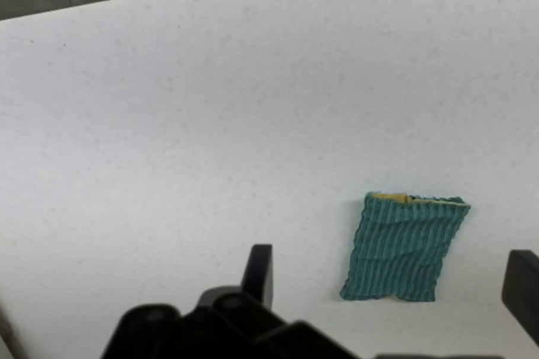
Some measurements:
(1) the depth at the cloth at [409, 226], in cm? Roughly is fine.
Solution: 34 cm
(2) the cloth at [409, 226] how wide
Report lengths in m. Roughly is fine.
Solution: 0.08 m
